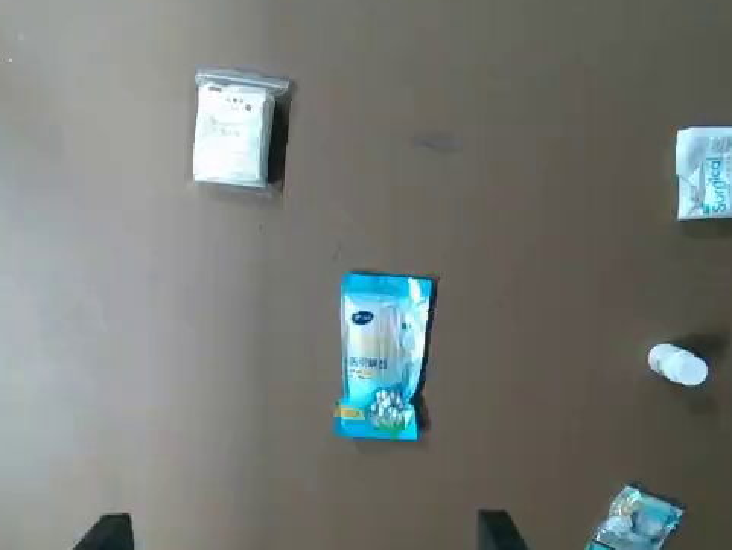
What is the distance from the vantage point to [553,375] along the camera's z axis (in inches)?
24.77

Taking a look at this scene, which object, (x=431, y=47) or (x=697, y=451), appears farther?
(x=697, y=451)

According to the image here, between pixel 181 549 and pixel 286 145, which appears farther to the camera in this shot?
pixel 181 549

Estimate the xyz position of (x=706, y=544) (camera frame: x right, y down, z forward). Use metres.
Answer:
(0.378, 0.299, 0.647)

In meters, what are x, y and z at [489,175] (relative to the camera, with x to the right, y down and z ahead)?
(0.124, -0.099, 0.609)

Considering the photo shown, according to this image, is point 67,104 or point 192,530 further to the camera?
point 192,530

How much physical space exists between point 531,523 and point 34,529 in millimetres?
569

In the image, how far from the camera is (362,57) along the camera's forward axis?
597 millimetres

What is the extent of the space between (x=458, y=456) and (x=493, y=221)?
255 millimetres

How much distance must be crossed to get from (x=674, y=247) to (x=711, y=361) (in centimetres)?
12.9

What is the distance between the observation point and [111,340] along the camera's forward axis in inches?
24.61

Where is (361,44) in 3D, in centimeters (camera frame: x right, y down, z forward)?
(-0.5, -22.7, 59.6)

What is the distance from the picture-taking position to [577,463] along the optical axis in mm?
638

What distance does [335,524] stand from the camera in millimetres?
645

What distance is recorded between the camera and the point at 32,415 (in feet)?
2.078

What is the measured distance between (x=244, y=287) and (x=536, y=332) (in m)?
0.312

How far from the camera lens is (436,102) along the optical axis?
1.973ft

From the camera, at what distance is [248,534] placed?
64.6cm

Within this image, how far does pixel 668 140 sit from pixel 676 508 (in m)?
0.391

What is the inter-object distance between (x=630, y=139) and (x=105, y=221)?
54.4 cm

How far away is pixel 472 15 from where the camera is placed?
593 millimetres
